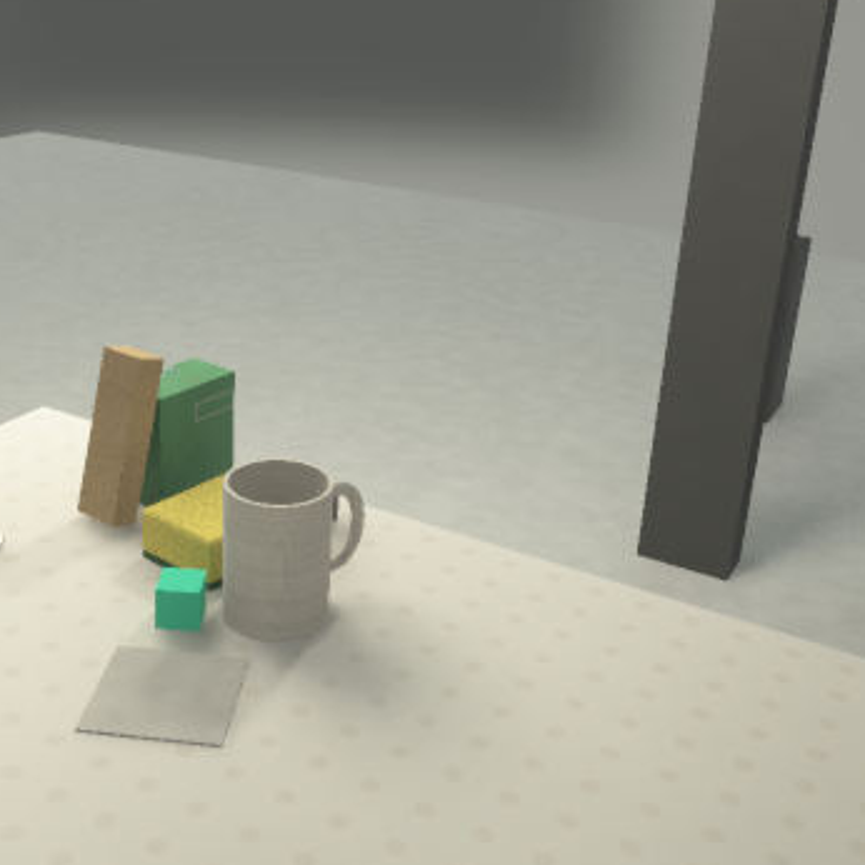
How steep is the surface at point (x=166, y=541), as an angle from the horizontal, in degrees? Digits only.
90
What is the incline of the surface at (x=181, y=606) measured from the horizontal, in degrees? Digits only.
89
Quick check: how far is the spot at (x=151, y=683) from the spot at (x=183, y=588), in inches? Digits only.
3
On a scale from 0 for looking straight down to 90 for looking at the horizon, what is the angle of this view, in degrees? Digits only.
67
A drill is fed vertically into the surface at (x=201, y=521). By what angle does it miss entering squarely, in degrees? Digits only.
1
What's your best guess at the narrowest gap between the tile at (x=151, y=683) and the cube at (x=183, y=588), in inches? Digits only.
1
